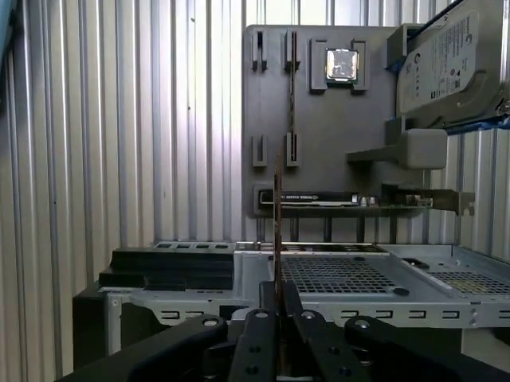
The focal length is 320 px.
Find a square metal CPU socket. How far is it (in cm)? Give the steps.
Location: (340, 60)
Endpoints: (341, 48), (341, 83)
Apparent size = 83 - 48 = 35 px
Actual size: about 3.6 cm
Distance = focal length * actual size / apparent size = 320 * 3.6 / 35 = 32.9 cm
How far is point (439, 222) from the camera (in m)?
0.372
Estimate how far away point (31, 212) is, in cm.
35.3
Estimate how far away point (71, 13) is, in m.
0.341
